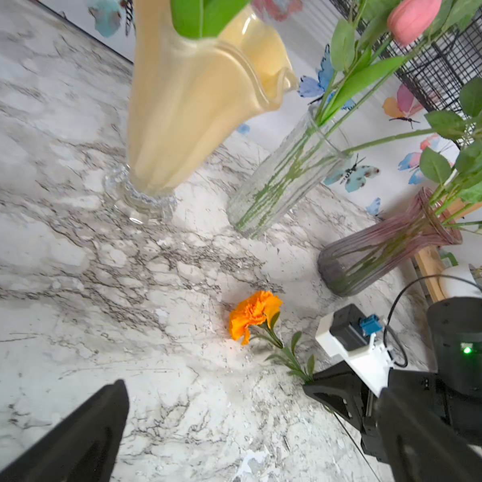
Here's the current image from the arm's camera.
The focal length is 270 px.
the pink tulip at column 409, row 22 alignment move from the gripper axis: 15.5 cm to the right and 15.2 cm up
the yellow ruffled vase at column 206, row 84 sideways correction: 3.2 cm to the left
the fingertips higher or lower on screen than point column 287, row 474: higher
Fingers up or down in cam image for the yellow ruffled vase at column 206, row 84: up
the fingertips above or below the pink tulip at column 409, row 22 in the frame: below
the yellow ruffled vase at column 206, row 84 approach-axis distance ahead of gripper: 15.3 cm
